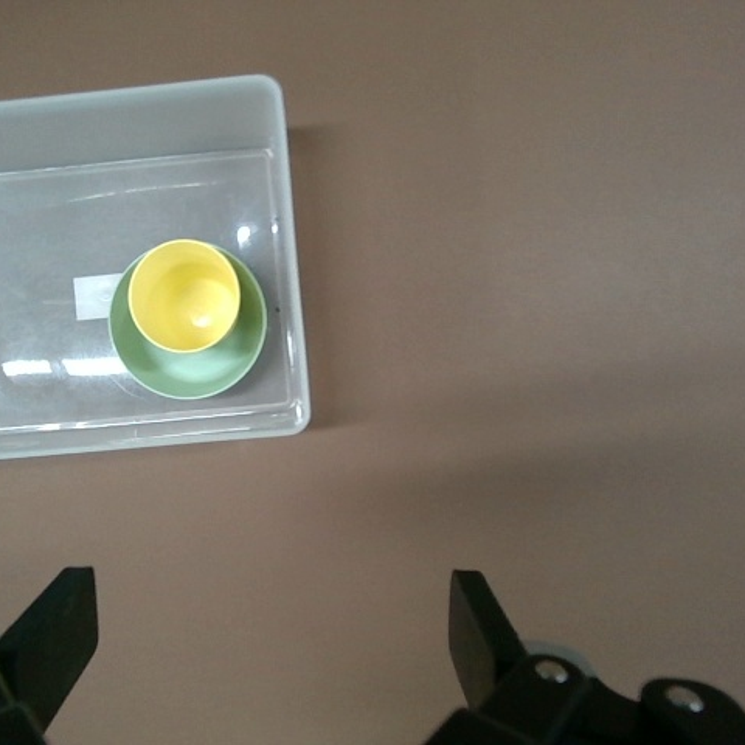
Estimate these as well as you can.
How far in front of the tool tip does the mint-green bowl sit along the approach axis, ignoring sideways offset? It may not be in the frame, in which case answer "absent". about 0.325 m
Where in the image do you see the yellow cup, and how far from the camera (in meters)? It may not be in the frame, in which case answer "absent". 187,295, 0.439 m
